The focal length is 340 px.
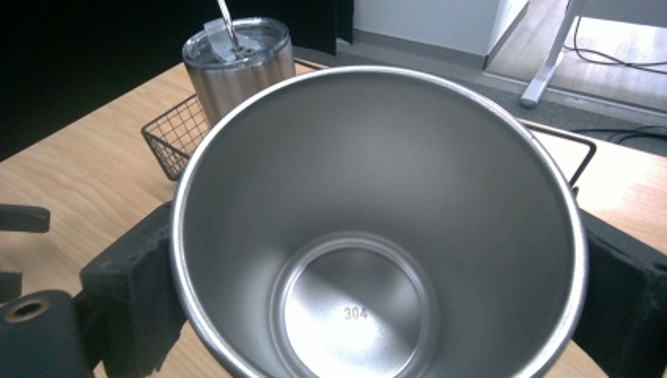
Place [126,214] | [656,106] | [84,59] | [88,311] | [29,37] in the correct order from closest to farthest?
1. [88,311]
2. [126,214]
3. [29,37]
4. [84,59]
5. [656,106]

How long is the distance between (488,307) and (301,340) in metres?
0.052

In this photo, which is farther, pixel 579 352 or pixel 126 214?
pixel 126 214

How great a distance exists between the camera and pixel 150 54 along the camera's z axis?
94.7 centimetres

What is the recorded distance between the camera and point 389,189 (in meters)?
0.102

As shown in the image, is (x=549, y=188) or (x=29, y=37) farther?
(x=29, y=37)

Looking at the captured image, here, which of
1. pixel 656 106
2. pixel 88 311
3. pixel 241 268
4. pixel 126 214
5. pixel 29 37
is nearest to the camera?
pixel 88 311

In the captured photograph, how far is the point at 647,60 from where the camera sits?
5.582 feet

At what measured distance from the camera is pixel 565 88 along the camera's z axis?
1576 millimetres

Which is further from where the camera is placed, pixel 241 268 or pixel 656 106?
pixel 656 106

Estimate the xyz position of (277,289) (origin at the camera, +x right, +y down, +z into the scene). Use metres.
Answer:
(-0.017, 0.030, 0.102)

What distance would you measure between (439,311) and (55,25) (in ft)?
3.304

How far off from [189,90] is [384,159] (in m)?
0.541

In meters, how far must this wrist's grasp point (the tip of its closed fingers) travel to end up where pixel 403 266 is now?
0.023

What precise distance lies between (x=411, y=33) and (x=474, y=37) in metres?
0.332

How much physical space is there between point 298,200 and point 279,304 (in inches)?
1.24

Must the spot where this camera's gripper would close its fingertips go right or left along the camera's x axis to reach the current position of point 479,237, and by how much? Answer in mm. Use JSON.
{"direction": "right", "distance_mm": 29}

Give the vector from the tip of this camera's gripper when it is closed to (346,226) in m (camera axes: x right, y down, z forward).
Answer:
(-0.004, 0.006, 0.001)

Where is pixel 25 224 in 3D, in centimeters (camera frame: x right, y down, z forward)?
(-28.2, 3.3, 31.2)

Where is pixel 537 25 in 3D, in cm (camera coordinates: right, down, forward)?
(120.3, -95.7, 199.8)

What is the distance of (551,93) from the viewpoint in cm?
157.6

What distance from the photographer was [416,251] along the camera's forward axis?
0.350 feet

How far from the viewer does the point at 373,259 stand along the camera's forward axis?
0.113 meters

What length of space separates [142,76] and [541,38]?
2.016m

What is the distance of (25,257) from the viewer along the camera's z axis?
13.76 inches

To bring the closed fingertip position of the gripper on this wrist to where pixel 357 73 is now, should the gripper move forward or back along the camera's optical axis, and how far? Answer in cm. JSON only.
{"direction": "back", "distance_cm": 2.6}

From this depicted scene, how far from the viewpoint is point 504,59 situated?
5.818ft
